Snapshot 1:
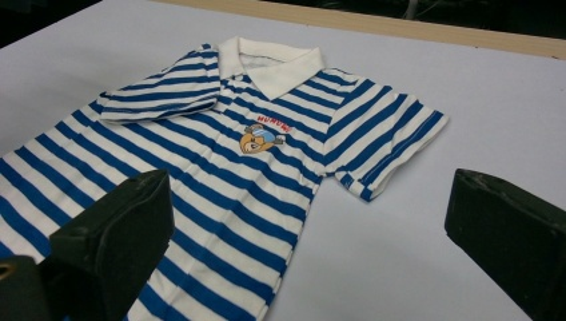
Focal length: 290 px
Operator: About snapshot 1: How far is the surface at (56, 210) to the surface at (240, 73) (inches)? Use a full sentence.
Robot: The distance separating the surface at (56, 210) and the surface at (240, 73) is roughly 7.9 inches.
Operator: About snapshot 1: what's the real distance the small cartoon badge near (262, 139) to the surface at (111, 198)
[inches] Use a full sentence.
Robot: The straight-line distance between the small cartoon badge near (262, 139) and the surface at (111, 198) is 7.4 inches.
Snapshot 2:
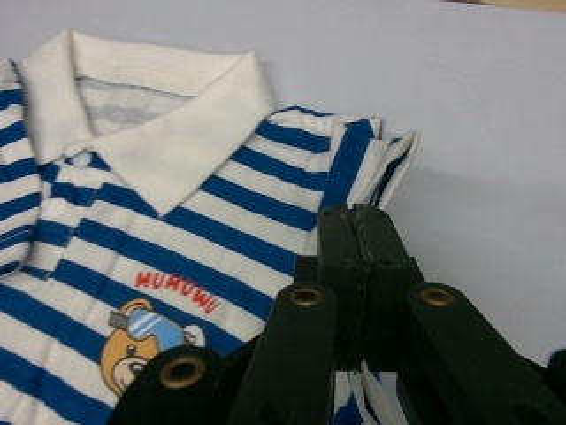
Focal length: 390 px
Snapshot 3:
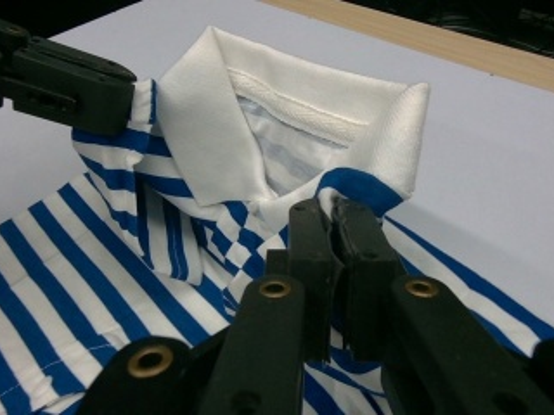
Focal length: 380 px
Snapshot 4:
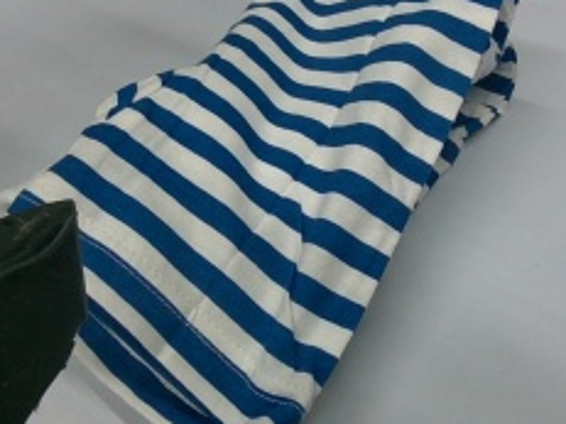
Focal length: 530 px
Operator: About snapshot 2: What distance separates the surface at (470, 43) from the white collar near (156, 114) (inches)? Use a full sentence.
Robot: A string stretched from the surface at (470, 43) to the white collar near (156, 114) would measure 6.4 inches.
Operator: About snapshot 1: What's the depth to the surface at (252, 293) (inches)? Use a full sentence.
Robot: The distance from the camera to the surface at (252, 293) is 6.6 inches.
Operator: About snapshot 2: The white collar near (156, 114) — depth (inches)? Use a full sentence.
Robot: The white collar near (156, 114) appears at a camera distance of 7.6 inches.
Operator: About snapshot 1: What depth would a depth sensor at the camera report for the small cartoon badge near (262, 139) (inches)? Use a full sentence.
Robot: The estimated depth of the small cartoon badge near (262, 139) from the camera is 9.9 inches.
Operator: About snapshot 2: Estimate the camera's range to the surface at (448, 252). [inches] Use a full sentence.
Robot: Relative to the camera, the surface at (448, 252) sits at a depth of 5.7 inches.
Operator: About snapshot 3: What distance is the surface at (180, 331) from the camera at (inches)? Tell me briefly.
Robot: The surface at (180, 331) sits 7.2 inches from the camera.
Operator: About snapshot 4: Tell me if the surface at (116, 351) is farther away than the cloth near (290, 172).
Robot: nope
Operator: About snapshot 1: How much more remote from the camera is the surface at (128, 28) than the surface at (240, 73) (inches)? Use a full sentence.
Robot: Measured from the camera, the surface at (128, 28) sits behind the surface at (240, 73) by 5.0 inches.
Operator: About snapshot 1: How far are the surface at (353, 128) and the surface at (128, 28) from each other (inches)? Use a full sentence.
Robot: Measured in 3D, the distance from the surface at (353, 128) to the surface at (128, 28) is 15.2 inches.
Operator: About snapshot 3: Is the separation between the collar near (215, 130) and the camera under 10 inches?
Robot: yep
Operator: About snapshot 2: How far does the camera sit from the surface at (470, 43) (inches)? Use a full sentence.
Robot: Looking through the camera, the surface at (470, 43) is about 7.5 inches away.
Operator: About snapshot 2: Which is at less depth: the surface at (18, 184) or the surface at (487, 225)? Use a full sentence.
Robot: Comparing the surface at (18, 184) and the surface at (487, 225), the smaller distance from the camera belongs to the surface at (487, 225).
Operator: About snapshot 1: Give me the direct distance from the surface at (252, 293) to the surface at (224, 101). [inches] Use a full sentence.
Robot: The Euclidean distance from the surface at (252, 293) to the surface at (224, 101) measures 7.3 inches.
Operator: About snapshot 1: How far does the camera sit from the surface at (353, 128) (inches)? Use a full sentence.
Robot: Along the camera's viewing axis, the surface at (353, 128) is 9.8 inches out.
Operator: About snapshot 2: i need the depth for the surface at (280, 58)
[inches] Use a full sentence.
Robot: The distance between the camera and the surface at (280, 58) comes out to 8.0 inches.
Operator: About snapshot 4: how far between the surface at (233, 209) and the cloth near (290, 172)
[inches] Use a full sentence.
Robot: The straight-line distance between the surface at (233, 209) and the cloth near (290, 172) is 1.1 inches.
